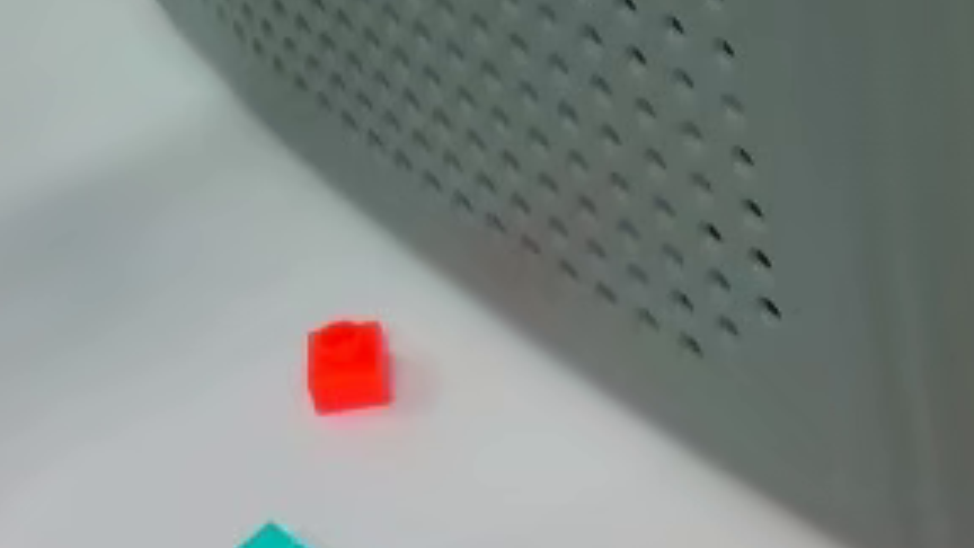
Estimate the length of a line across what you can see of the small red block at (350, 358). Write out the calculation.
Actual span ≈ 1.8 cm
Edge pixels: (350, 323), (350, 411)
Span in the image = 411 - 323 = 88 px
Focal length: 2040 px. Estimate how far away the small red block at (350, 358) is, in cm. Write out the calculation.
Depth = focal length × actual span / span in the image = 2040 × 1.8 / 88 = 41.7 cm
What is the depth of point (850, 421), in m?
0.321
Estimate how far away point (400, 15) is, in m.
0.381
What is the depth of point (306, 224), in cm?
46.7
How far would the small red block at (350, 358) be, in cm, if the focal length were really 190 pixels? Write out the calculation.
Depth = focal length × actual span / span in the image = 190 × 1.8 / 88 = 3.9 cm
